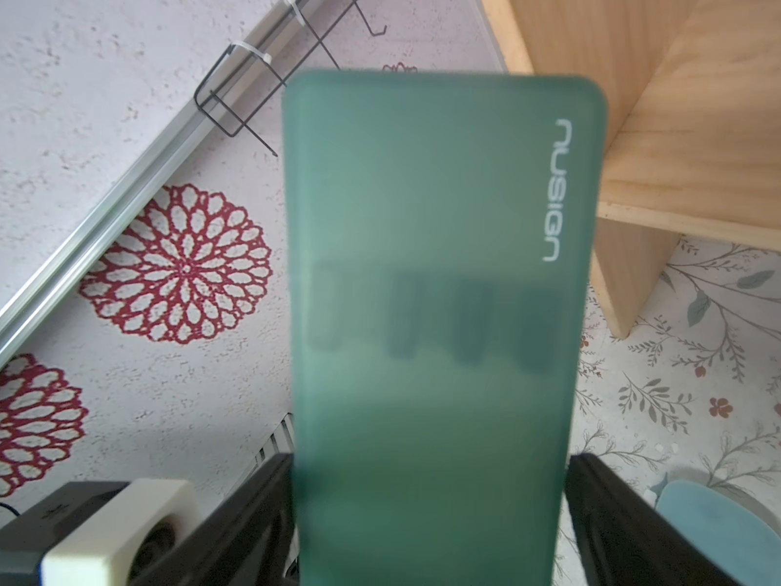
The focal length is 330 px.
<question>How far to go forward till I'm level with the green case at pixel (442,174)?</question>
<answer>About 0.7 in</answer>
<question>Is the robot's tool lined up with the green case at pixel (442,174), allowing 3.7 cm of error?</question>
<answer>No</answer>
